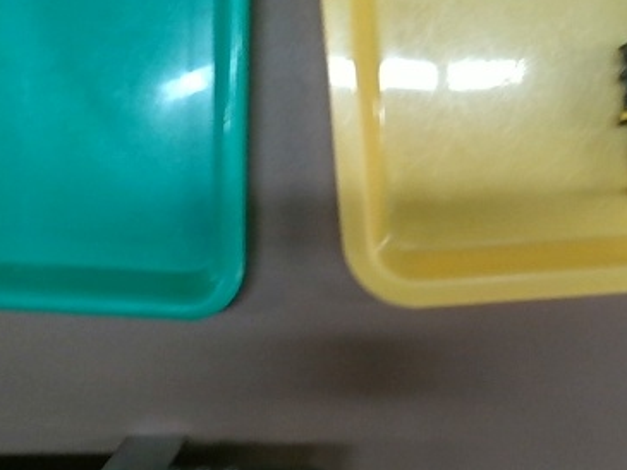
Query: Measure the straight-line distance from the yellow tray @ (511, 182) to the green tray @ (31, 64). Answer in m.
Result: 0.259 m
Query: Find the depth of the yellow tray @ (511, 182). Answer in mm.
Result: 347 mm
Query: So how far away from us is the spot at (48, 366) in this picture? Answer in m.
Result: 0.386 m
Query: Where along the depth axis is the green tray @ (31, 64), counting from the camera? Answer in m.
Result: 0.362 m
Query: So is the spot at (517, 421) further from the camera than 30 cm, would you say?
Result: yes
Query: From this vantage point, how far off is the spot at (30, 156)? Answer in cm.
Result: 36.9 cm
